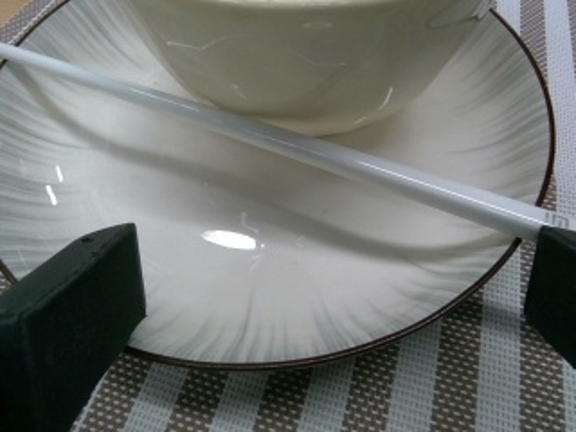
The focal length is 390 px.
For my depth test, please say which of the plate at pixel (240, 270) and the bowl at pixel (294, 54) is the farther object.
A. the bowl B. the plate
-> B
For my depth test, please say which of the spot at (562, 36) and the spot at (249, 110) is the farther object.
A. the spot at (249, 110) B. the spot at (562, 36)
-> B
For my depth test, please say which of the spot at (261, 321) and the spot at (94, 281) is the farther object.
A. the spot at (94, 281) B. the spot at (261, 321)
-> B
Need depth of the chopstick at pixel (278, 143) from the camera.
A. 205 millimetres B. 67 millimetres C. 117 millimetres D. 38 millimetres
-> C
